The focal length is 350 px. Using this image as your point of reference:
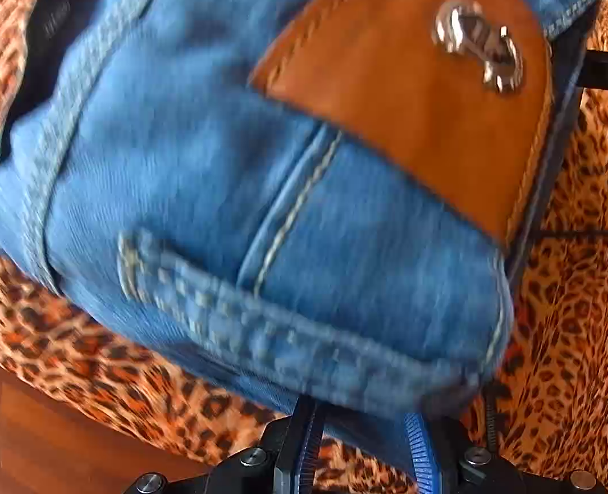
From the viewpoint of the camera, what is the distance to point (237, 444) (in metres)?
0.140

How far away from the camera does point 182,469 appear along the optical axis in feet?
0.450

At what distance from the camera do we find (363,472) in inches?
5.78

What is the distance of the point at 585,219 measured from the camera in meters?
0.175

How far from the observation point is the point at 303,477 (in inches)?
2.70

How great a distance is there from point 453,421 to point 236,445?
0.336 feet

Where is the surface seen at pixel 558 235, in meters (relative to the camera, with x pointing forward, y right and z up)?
(0.174, 0.153, 0.012)

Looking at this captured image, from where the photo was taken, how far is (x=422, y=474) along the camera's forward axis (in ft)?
0.226

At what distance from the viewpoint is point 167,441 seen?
13.5cm

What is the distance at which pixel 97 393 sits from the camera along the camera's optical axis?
129mm

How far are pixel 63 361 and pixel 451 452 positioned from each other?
0.157 m

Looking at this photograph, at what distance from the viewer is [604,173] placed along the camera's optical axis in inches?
6.97

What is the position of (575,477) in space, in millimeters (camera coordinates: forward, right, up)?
(49, 60, -51)

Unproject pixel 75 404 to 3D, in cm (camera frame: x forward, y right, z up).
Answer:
(12.6, -11.0, -6.6)

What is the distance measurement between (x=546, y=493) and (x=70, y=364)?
17.8 cm
